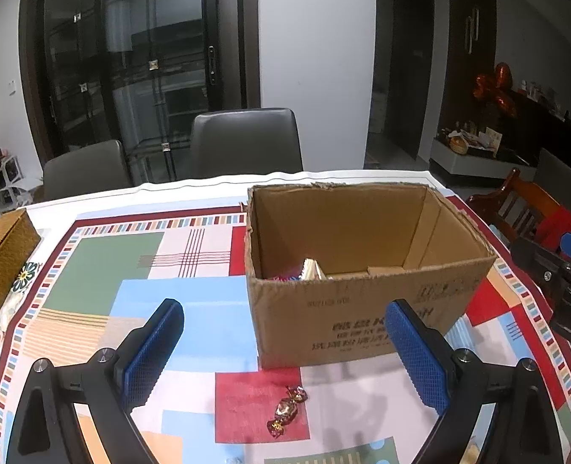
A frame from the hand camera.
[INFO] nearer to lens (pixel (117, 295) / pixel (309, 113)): pixel (117, 295)
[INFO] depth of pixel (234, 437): 20.1 cm
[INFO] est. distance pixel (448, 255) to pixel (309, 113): 118.4 cm
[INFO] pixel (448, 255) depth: 27.0 cm
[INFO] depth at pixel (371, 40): 101.7 cm
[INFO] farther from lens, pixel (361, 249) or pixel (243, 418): pixel (361, 249)
